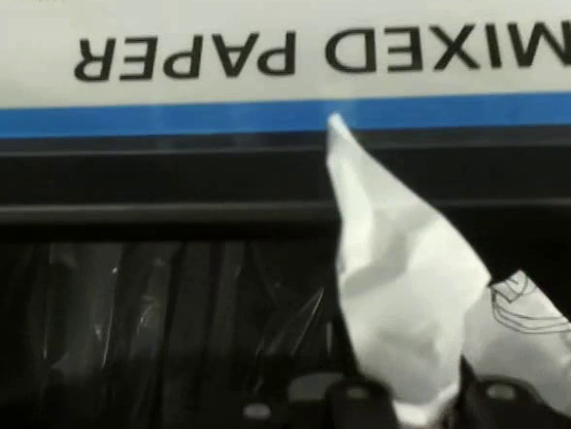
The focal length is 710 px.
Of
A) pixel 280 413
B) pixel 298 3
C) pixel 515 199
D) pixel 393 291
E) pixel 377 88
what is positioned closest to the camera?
pixel 280 413

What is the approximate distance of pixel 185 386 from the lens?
55.3cm

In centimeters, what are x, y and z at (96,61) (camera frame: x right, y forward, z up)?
(-5.8, 21.9, 4.6)

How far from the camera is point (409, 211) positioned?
144mm

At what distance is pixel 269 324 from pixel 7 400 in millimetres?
220

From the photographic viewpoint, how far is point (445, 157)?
19.4 centimetres

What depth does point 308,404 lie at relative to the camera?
0.130m

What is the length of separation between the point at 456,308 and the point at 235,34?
4.75 inches

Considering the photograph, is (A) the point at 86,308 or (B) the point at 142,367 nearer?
(A) the point at 86,308

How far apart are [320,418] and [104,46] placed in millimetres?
145

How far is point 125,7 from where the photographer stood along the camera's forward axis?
0.231 m

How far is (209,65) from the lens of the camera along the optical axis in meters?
0.215

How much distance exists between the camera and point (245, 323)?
1.889 ft

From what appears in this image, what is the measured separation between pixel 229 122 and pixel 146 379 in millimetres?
387

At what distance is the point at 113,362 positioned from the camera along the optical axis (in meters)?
0.521

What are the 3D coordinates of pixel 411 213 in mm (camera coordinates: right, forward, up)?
(25, 144, 0)

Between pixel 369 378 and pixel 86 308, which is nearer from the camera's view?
pixel 369 378

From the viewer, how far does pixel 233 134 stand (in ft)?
0.660

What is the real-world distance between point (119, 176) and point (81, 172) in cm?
1.1

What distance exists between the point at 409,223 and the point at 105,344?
16.19 inches

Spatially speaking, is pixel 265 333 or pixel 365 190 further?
pixel 265 333

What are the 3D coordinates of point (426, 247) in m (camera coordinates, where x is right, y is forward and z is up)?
(0.028, 0.141, -0.007)

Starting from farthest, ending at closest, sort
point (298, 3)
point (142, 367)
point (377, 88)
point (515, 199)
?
point (142, 367), point (298, 3), point (377, 88), point (515, 199)
